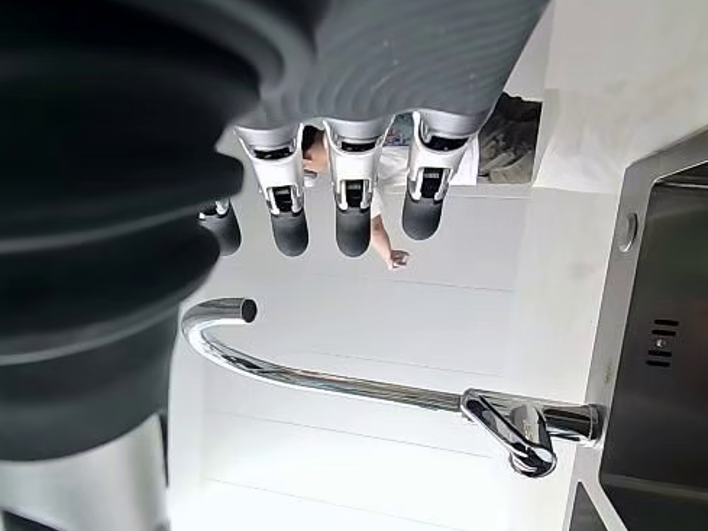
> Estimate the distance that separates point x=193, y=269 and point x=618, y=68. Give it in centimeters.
65.6
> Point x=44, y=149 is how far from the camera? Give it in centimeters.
4.7
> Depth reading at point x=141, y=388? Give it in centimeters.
6.4
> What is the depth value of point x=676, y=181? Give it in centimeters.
41.3
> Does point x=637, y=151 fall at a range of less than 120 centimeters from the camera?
Yes
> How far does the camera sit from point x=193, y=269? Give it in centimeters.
6.6
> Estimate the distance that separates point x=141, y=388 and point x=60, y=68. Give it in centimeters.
4.1
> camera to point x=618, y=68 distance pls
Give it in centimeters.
57.7
